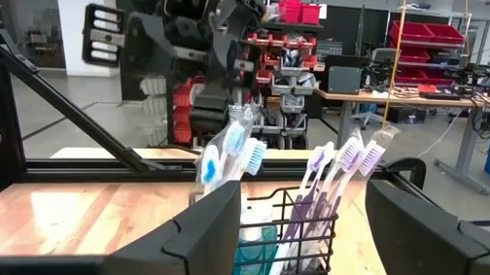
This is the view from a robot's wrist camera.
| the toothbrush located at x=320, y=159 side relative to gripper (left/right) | Right |
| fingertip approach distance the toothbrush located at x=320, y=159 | 0.254 m |
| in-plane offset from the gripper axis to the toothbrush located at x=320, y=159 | Right 0.047 m, down 0.104 m |
